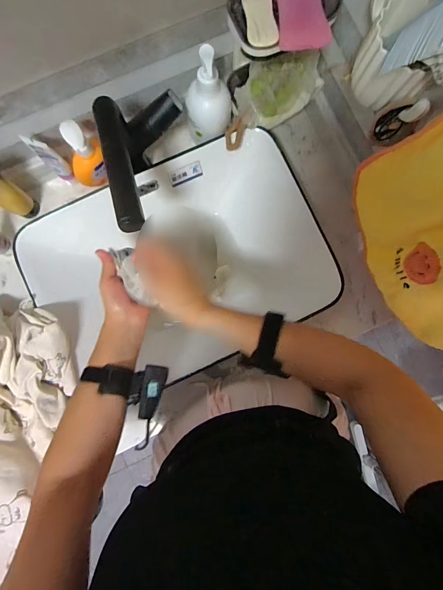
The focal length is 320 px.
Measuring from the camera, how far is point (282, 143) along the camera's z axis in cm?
57.8

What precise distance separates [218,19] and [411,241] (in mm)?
381

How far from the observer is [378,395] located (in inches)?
12.01

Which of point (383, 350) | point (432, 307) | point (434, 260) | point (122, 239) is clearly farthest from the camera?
point (383, 350)

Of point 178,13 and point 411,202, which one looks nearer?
point 411,202

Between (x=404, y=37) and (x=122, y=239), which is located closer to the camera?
(x=404, y=37)

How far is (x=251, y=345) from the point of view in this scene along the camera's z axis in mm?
363

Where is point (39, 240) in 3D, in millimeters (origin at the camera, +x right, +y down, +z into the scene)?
(-294, -88, 517)

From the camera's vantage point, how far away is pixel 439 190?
321 mm

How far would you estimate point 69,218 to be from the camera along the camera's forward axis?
1.782 ft

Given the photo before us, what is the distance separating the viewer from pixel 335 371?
0.334 metres

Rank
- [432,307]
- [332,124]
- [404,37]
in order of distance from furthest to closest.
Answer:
[332,124], [432,307], [404,37]

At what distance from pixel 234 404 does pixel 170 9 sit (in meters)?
0.514

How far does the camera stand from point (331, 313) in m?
0.552

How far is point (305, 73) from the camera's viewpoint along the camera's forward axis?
1.550 ft

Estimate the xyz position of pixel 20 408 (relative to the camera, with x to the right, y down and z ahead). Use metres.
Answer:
(-0.300, 0.169, 0.480)

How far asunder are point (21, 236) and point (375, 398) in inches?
20.85

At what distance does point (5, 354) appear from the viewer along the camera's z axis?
45.4 cm

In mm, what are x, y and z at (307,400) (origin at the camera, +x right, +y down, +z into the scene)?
(121, 148, 450)

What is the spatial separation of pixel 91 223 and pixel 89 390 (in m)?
0.311

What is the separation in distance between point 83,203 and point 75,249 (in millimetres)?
80

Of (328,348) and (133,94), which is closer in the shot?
(328,348)

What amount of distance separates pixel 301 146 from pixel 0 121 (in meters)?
0.461
